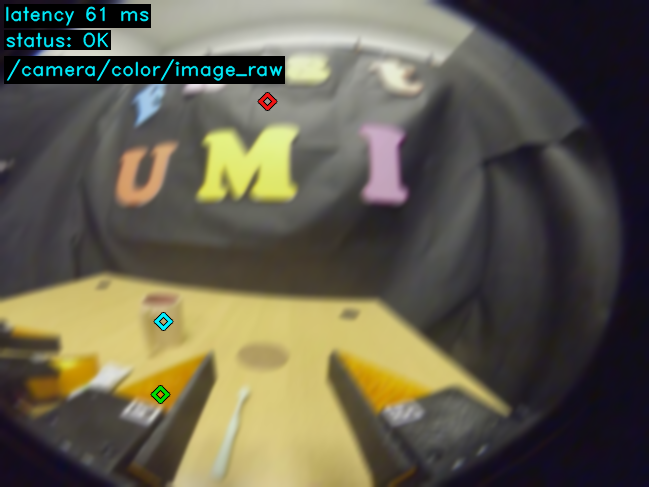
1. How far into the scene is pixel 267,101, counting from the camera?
0.750 meters
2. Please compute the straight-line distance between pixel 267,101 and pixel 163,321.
0.926 meters
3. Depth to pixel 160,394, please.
0.067 meters
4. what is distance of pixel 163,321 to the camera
0.298 meters
